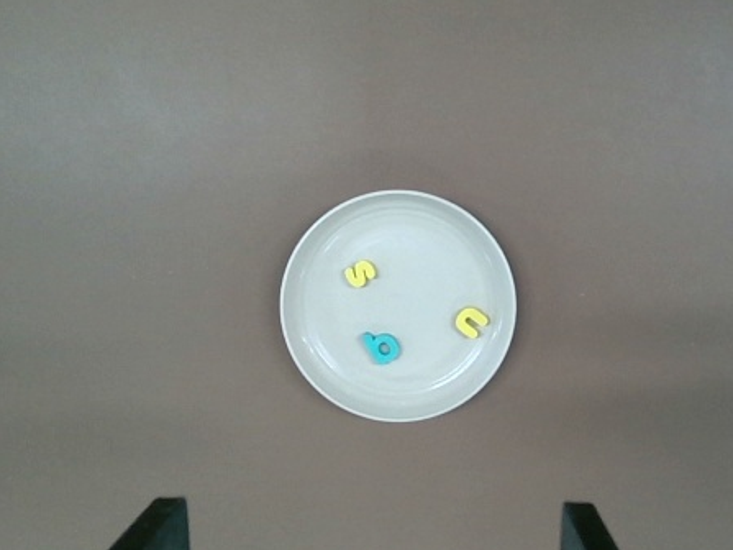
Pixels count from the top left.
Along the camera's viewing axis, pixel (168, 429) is 59.6cm out.
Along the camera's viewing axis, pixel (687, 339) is 53.4cm out.
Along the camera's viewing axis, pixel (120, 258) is 57.9cm out.
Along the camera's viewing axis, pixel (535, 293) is 54.3cm out.
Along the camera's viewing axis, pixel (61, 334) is 59.4cm out.
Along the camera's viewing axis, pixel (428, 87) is 53.0cm out.
